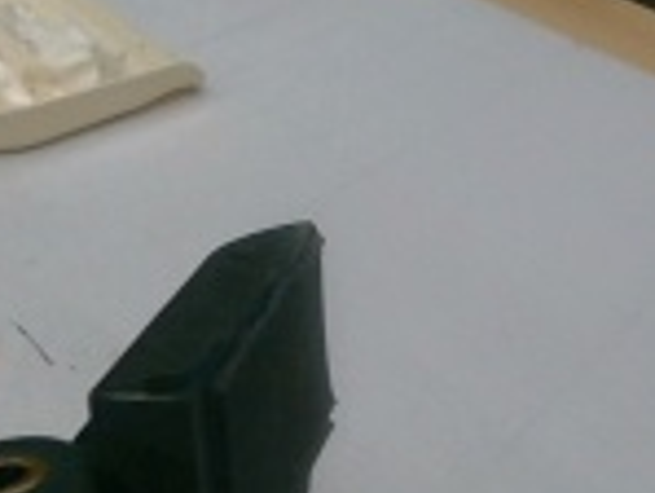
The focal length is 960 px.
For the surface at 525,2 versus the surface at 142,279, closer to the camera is the surface at 142,279.
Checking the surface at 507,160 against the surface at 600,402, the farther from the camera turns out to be the surface at 507,160.
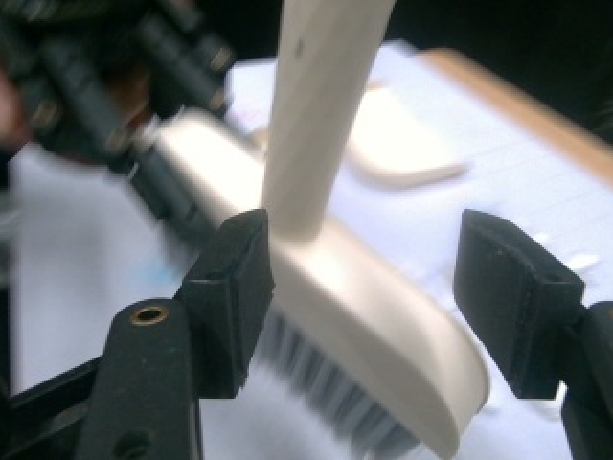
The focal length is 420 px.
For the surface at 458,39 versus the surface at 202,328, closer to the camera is the surface at 202,328.
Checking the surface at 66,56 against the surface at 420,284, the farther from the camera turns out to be the surface at 420,284.
